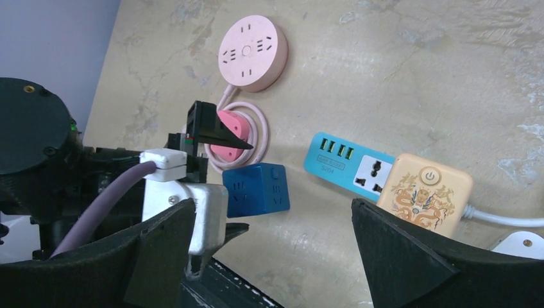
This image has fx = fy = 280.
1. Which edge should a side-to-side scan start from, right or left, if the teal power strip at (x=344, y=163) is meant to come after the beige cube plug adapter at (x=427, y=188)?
right
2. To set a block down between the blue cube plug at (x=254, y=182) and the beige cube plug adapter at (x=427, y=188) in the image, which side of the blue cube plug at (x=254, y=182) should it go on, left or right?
right
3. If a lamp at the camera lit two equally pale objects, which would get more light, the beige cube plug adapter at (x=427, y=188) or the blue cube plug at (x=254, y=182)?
the beige cube plug adapter
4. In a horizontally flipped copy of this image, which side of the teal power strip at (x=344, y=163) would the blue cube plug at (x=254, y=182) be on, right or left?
right
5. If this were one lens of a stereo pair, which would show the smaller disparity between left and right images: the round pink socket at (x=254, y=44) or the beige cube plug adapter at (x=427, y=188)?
the round pink socket
